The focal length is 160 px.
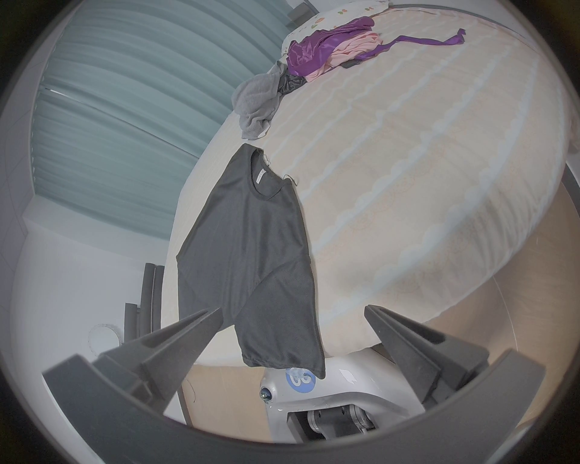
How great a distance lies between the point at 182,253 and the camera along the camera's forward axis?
59.1cm

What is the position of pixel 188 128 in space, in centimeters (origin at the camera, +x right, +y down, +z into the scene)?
(-97.3, -99.9, 116.5)

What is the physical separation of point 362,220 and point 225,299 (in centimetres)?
28.8

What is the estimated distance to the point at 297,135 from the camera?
0.288 meters

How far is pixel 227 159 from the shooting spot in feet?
1.810

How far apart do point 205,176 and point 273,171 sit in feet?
1.961

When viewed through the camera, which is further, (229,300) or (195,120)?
(195,120)

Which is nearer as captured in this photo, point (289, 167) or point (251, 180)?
point (289, 167)

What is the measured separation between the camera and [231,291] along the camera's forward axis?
11.05 inches

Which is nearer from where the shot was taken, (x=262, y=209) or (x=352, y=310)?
(x=352, y=310)

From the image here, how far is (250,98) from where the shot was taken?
365 mm

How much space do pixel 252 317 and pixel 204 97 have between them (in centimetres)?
170.4

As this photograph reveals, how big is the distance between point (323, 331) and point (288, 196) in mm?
195

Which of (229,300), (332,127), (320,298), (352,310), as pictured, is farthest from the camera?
(229,300)

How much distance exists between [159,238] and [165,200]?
0.939m

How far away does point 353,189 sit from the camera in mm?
179

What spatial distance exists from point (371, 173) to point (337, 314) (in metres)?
0.165

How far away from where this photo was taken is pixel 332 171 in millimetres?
208

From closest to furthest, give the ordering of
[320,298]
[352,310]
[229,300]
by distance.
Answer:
[352,310], [320,298], [229,300]

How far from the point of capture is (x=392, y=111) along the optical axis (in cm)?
16.1

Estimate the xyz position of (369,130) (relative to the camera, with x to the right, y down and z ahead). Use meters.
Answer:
(0.113, -0.144, 0.181)

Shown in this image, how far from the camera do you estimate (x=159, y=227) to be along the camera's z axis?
1988mm

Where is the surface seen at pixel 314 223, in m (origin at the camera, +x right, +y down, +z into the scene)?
(0.032, -0.011, 0.205)
